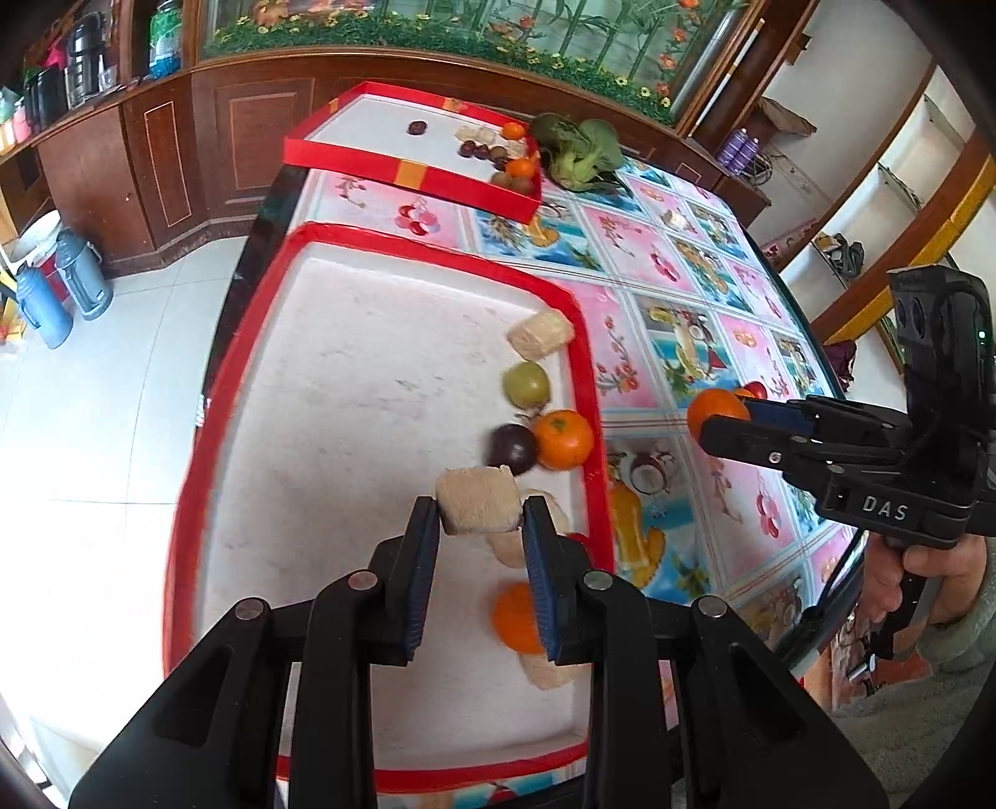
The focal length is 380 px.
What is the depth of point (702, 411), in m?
0.161
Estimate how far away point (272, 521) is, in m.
0.157
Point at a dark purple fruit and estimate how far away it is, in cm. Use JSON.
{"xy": [513, 447], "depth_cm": 19.8}
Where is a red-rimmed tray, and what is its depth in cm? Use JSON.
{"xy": [274, 512], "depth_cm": 15.9}
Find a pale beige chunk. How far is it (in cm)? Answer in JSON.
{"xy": [537, 335], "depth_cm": 24.1}
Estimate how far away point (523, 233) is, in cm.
34.0
